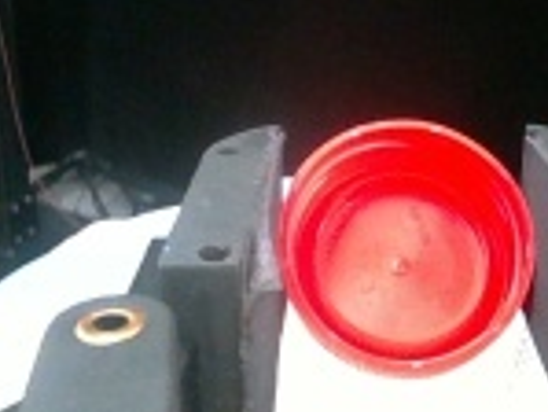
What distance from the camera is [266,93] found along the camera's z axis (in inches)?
60.61

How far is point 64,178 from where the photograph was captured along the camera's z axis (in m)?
1.888

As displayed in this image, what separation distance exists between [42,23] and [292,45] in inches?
22.70

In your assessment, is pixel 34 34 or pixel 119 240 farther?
pixel 34 34

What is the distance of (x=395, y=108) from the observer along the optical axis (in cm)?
142.6

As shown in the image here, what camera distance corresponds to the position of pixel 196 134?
5.474ft

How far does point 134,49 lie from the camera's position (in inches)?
64.43

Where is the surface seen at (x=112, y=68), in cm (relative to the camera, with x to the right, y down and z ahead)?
(-33.7, -29.1, 168.5)

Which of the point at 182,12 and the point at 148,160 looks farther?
the point at 148,160

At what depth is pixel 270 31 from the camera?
4.819ft

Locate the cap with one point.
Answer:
(406, 244)

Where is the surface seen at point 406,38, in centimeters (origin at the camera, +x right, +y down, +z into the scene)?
(22.9, -28.9, 135.1)

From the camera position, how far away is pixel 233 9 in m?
1.483

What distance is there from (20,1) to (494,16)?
99.6 centimetres

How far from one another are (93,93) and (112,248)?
110.1 cm

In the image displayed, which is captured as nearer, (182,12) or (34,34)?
(182,12)

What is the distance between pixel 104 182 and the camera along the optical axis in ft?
6.120

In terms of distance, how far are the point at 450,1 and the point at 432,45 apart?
0.085 meters
